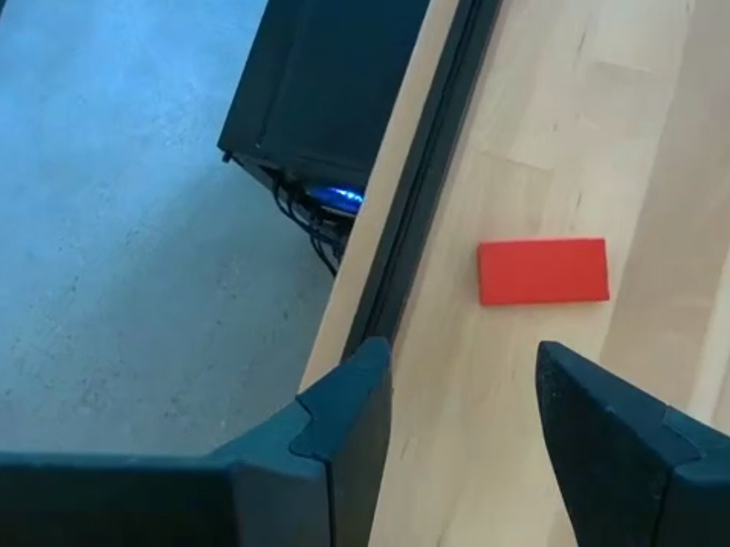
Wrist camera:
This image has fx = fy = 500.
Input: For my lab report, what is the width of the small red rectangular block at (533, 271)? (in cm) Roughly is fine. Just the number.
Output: 3
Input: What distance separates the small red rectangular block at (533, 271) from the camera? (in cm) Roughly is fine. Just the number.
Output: 24
